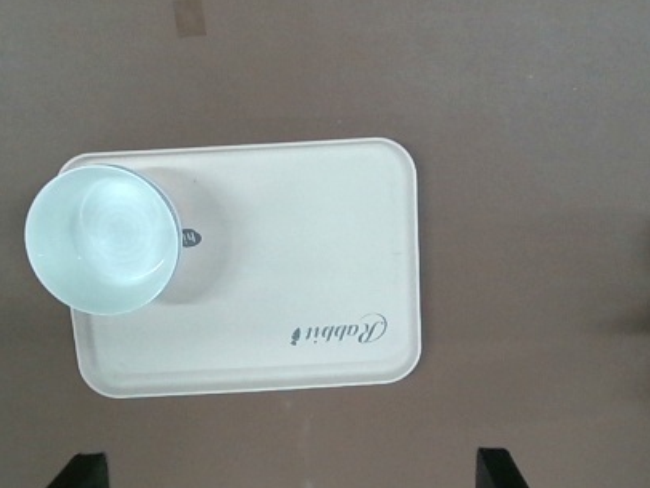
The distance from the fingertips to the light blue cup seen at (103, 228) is 40.3 cm.
